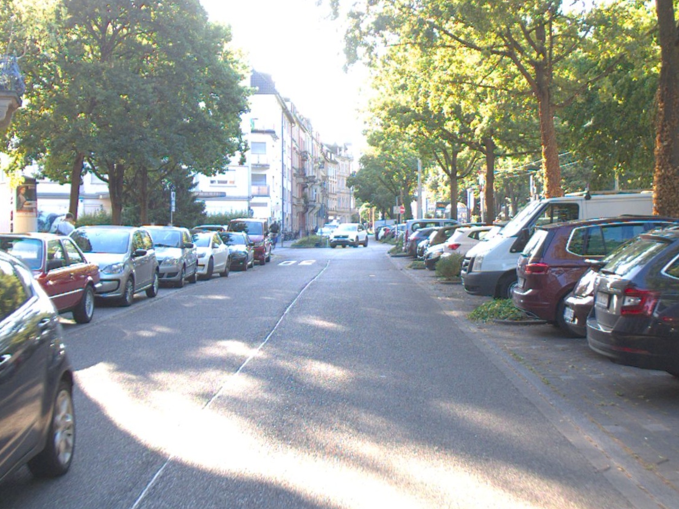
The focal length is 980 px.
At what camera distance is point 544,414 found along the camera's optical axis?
826 centimetres

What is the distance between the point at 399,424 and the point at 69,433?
2.64 metres

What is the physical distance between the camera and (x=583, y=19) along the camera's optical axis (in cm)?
2374

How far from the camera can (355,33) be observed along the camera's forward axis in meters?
26.2

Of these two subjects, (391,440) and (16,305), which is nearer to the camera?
(16,305)

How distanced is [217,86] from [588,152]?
18.5 meters

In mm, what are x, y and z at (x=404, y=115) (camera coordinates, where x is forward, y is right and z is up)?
(34743, 2299, 4680)

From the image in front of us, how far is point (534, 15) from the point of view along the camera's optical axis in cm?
2165

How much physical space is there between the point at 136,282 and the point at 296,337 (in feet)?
23.4

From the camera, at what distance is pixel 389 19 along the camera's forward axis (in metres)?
24.3

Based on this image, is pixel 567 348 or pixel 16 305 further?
pixel 567 348

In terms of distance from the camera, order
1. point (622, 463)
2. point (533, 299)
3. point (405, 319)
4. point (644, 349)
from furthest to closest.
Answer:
point (405, 319) > point (533, 299) > point (644, 349) > point (622, 463)

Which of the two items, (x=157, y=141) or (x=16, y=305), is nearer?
(x=16, y=305)

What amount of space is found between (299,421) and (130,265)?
11953mm

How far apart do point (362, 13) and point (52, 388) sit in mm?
20569

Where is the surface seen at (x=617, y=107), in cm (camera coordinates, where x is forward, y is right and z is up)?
(3167, 905, 456)

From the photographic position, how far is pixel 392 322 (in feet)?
51.8

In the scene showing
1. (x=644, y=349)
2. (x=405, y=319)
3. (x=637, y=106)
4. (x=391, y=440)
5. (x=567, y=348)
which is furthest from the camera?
(x=637, y=106)

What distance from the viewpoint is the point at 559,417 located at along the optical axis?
8.09m

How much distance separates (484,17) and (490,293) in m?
5.98

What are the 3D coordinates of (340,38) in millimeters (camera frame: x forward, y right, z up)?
(28073, 34, 5915)

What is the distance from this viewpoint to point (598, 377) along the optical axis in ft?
32.4

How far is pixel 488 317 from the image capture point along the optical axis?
52.3 ft
